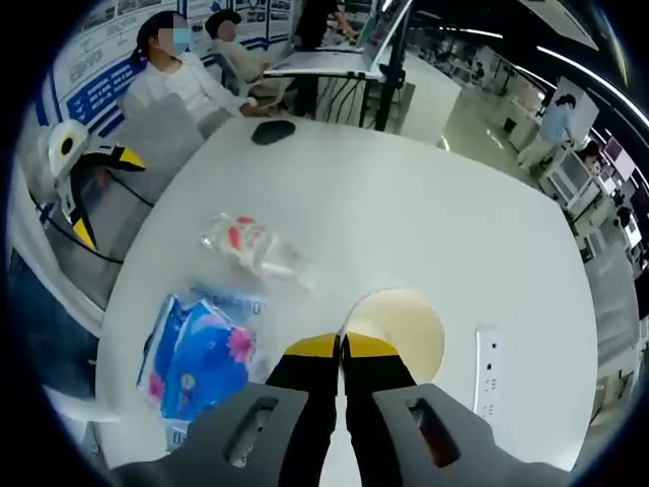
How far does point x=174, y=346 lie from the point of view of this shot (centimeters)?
13.9 cm
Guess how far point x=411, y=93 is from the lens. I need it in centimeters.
143.7 cm
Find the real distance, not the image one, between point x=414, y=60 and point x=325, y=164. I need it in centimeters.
257.2 cm
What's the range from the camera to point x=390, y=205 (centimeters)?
34.5 cm
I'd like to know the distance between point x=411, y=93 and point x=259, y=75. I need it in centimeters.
121.2 cm
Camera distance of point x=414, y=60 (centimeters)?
176.8 cm
